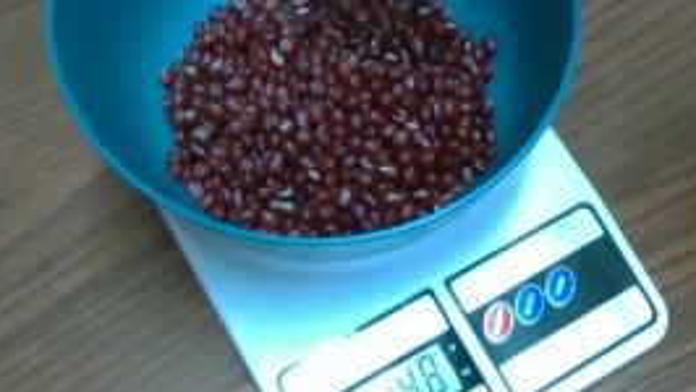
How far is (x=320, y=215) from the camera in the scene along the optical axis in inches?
11.69

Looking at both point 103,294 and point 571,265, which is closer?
point 571,265

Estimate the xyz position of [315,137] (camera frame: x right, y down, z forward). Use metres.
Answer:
(-0.011, -0.020, 0.308)

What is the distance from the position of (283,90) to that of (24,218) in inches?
4.98

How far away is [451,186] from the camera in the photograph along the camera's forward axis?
0.30 m

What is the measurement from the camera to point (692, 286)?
340 mm

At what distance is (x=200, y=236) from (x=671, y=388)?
0.20 m

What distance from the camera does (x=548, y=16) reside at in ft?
0.97

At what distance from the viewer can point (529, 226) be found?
1.086ft

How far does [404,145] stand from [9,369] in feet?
0.58

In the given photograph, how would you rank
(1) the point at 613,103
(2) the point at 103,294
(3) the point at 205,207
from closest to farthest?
(3) the point at 205,207 → (2) the point at 103,294 → (1) the point at 613,103

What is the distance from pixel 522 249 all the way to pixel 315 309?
8.3cm

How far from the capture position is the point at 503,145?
1.020 feet

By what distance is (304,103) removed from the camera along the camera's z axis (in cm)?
31.7

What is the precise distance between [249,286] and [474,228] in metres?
0.09

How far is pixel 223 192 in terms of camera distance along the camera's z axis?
307 millimetres

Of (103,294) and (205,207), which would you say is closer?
(205,207)

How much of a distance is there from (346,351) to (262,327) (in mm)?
32

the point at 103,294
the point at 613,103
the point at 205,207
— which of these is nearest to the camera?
the point at 205,207

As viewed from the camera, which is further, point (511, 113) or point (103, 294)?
point (103, 294)

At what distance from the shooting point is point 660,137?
369mm

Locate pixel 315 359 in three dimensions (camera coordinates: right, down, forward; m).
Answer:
(-0.012, 0.061, 0.315)

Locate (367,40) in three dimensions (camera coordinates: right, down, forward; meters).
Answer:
(0.008, -0.058, 0.332)
